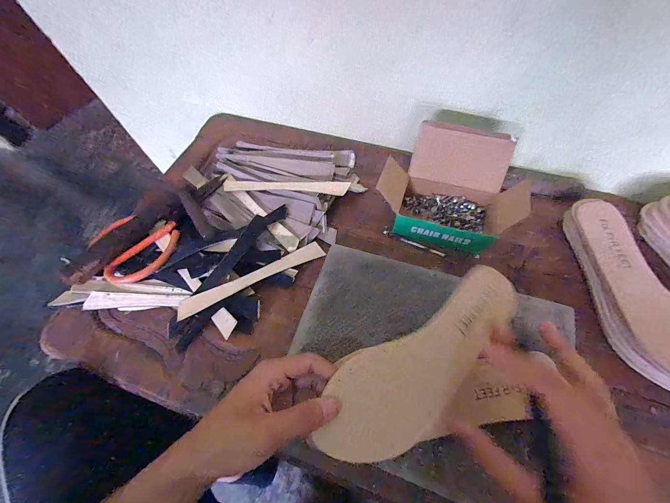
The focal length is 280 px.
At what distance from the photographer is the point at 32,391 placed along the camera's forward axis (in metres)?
0.32

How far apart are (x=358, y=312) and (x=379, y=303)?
27mm

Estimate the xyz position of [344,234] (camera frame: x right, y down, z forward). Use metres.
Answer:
(0.014, -0.024, 0.404)

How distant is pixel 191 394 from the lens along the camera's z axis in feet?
1.04

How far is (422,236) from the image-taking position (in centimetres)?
37.6

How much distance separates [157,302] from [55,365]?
0.14 meters

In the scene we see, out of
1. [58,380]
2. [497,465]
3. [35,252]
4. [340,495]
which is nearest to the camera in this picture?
[497,465]

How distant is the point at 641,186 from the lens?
1.319 feet

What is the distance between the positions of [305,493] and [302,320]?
503 millimetres

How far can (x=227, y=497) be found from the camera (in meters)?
0.56

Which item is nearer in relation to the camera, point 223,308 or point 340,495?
point 223,308

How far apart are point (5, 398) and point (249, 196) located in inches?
14.12

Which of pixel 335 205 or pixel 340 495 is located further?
pixel 340 495

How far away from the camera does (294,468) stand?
0.61 meters

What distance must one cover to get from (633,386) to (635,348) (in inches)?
1.95

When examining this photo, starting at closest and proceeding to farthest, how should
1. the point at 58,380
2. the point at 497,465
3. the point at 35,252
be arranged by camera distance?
the point at 497,465, the point at 35,252, the point at 58,380

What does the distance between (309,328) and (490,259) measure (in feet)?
0.84

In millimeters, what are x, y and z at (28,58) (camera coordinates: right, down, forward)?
(-292, -183, 269)

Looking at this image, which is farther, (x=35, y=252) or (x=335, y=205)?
(x=335, y=205)

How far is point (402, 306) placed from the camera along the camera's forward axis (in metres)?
0.33

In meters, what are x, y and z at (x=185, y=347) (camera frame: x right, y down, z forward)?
(-0.178, 0.113, 0.335)

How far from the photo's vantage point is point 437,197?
39.9cm

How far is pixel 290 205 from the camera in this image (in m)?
0.40
